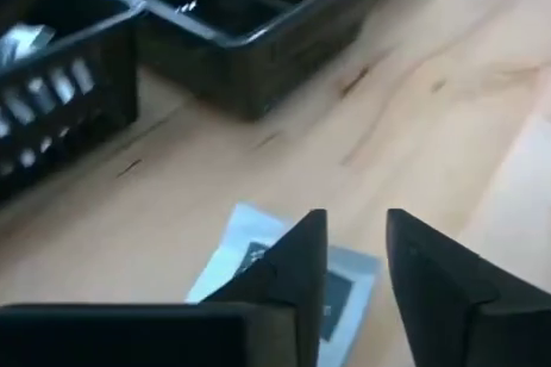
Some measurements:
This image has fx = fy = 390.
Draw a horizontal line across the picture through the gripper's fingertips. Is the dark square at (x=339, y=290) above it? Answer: no
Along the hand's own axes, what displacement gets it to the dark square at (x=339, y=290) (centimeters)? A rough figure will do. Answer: left 0 centimeters; down 3 centimeters; forward 1 centimeter
